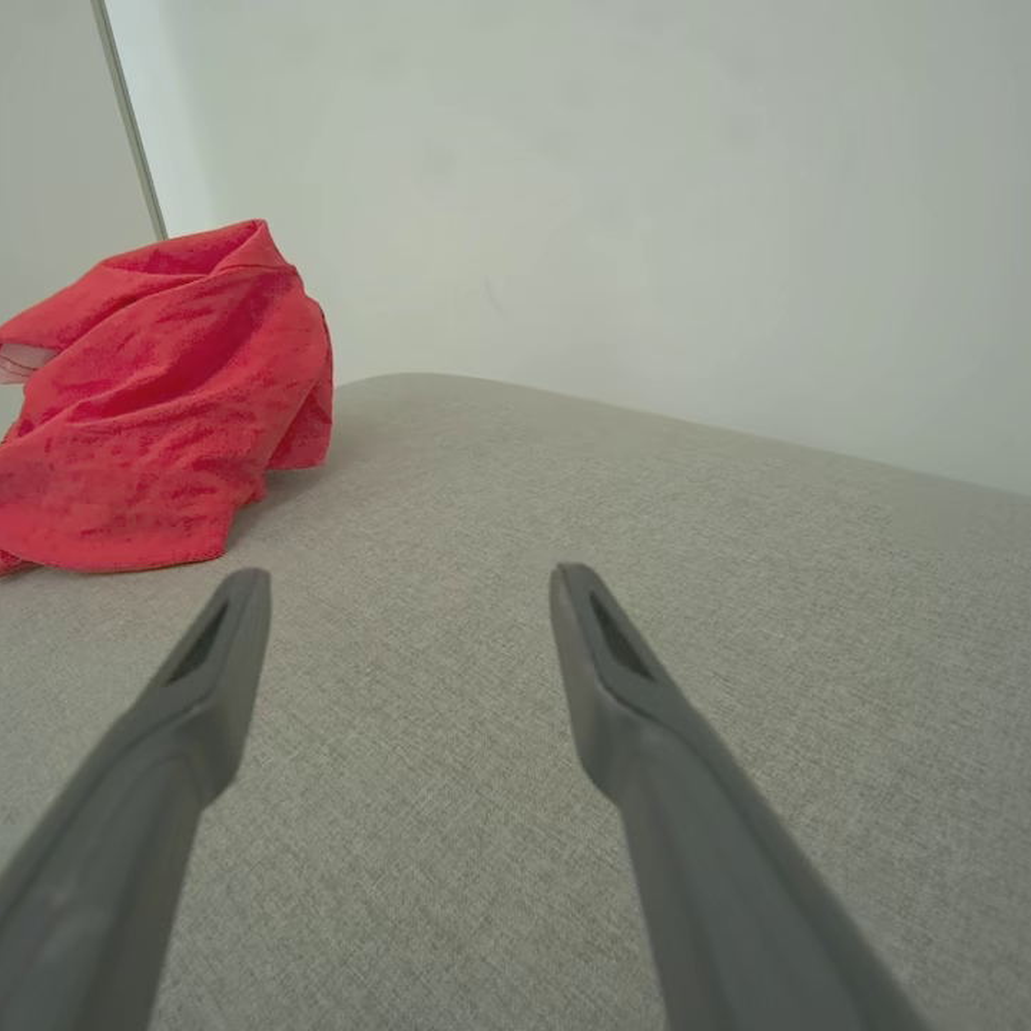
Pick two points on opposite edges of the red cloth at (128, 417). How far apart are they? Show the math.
True size ≈ 16.0 cm
Edges: (105, 260), (151, 568)
Size in pixels = √((151 - 105)² + (568 - 260)²) = 311 px
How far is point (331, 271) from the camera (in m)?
0.902
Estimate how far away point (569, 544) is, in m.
0.300
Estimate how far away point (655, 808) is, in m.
0.073
